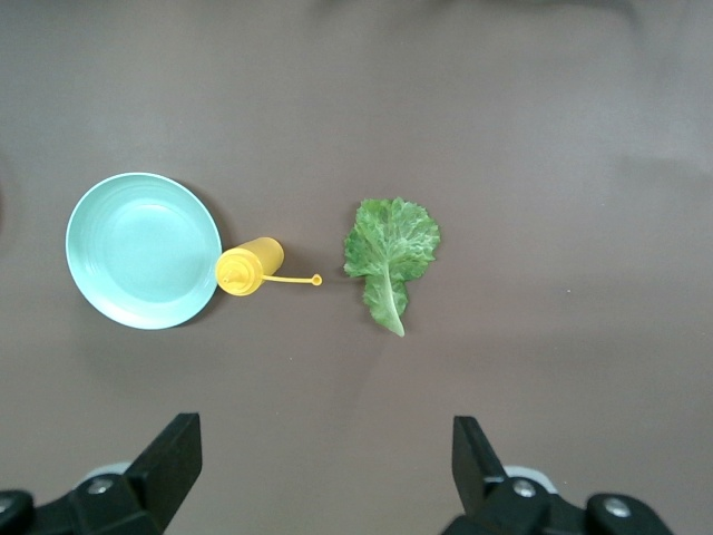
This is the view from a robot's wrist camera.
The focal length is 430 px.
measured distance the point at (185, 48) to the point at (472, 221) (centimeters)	41.4
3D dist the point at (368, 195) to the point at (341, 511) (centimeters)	45.3
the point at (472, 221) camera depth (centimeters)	55.2
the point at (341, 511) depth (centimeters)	62.3
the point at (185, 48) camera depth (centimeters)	52.0
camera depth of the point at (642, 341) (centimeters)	57.5
